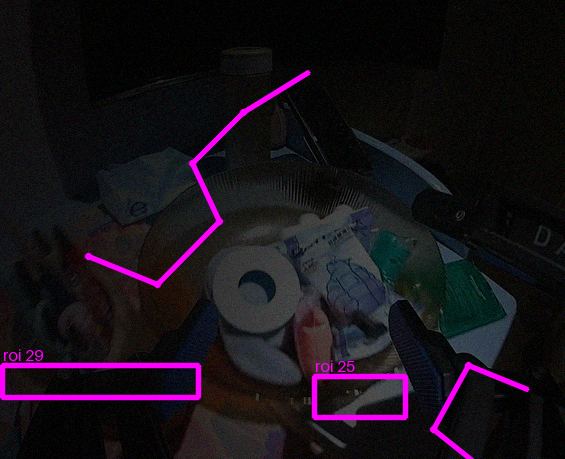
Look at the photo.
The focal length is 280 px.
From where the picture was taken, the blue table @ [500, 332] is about 23 cm away.
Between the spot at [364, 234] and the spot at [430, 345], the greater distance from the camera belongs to the spot at [364, 234].
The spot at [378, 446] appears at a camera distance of 16 cm.
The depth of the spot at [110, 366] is 10 cm.
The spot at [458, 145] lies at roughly 162 cm from the camera.
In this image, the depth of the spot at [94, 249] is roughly 30 cm.
